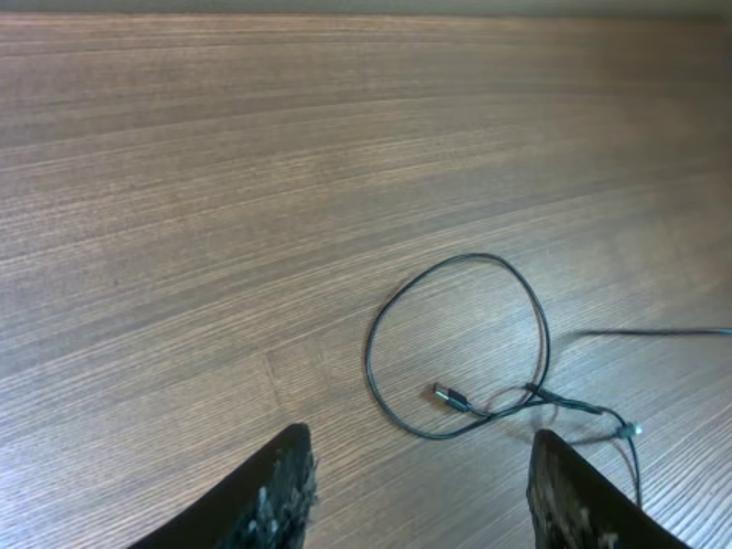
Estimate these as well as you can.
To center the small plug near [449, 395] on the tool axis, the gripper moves 1 in right and 7 in down.
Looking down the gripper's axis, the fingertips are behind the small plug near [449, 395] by 9 in.
